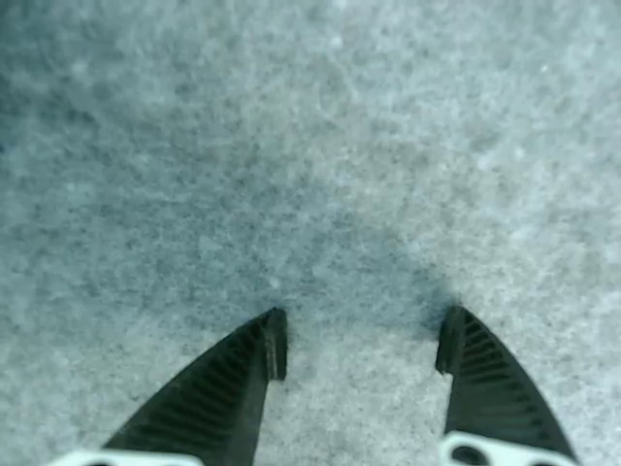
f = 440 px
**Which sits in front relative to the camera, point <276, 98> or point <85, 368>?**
Point <276, 98>.

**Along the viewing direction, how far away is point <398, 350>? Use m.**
0.119 m.

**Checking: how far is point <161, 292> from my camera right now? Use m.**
0.115 m.

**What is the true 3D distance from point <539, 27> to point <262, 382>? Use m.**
0.100 m.

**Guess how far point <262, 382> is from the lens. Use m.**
0.103 m.

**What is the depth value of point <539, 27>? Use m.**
0.095 m.

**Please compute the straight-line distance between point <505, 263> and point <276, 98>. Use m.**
0.069 m.

